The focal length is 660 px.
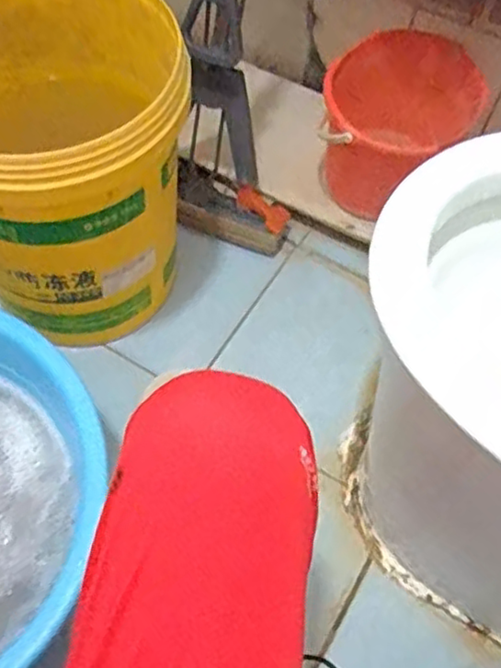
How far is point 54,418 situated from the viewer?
0.730 m

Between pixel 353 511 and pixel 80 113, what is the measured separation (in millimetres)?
607

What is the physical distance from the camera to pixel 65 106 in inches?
32.73

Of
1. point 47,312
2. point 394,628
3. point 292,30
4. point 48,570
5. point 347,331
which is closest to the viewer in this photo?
point 48,570

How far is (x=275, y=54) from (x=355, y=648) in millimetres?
877

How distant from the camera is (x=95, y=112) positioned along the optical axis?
85.2 cm

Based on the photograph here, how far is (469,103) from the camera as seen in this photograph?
90.4 centimetres

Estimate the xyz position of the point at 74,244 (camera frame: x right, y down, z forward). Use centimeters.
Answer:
(-19.0, -9.6, 70.0)

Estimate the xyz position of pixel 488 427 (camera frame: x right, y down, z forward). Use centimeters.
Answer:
(17.4, 7.0, 49.5)

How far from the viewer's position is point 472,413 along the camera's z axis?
49.9 centimetres

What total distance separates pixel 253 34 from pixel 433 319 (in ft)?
2.246

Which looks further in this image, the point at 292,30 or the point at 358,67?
the point at 292,30

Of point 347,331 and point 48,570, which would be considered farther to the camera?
point 347,331

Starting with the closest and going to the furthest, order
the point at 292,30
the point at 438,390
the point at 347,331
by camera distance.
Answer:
the point at 438,390 → the point at 347,331 → the point at 292,30

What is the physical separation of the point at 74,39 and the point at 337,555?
69.1cm

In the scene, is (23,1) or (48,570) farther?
(23,1)

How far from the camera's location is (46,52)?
79.3cm

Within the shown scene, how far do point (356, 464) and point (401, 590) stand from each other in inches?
6.20

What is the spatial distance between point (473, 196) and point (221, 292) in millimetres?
435

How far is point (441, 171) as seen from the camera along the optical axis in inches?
22.24

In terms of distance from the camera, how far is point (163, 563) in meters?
0.332

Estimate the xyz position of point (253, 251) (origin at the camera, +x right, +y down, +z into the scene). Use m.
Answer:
(0.002, -0.119, 0.975)

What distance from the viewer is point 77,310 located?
805 millimetres
